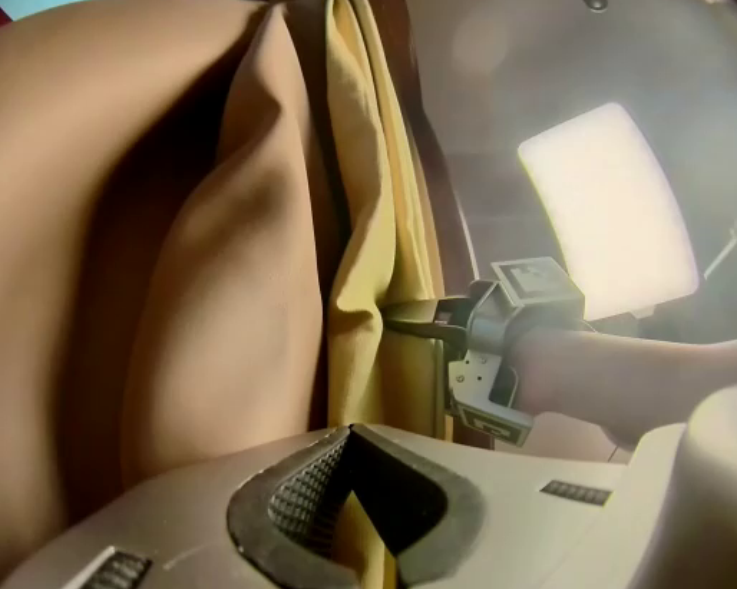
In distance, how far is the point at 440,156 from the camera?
1.692 feet

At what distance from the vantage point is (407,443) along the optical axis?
0.260 ft

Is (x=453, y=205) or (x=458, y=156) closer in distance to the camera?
(x=453, y=205)

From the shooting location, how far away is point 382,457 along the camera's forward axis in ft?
0.25

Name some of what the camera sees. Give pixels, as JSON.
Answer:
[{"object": "thin yellow strip", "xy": [362, 553]}]

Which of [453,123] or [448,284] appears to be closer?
[448,284]

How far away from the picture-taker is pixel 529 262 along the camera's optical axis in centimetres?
18.1

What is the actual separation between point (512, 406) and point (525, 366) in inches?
1.32

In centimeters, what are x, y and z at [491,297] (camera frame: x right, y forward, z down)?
(10.3, 17.1, 0.1)

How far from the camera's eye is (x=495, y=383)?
0.14 metres

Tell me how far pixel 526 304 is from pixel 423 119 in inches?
28.78

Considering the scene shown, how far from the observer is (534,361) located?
0.459 feet

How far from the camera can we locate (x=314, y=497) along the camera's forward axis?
0.216ft

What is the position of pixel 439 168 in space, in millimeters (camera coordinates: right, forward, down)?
(179, 496, -316)

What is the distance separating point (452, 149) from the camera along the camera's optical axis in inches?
50.65

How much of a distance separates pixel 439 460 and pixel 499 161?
5.518 feet

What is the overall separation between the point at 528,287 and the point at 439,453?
15.4 centimetres
